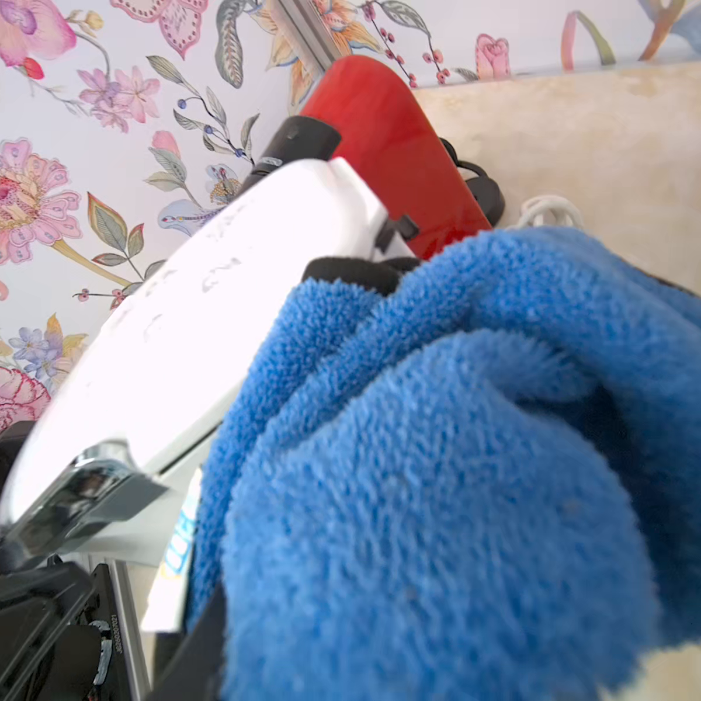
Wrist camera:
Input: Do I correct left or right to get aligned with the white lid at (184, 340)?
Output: left
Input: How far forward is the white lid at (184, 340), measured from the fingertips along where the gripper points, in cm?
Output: 4.8 centimetres
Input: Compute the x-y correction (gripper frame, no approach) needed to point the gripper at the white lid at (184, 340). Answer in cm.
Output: left 4.4 centimetres, then up 3.1 centimetres
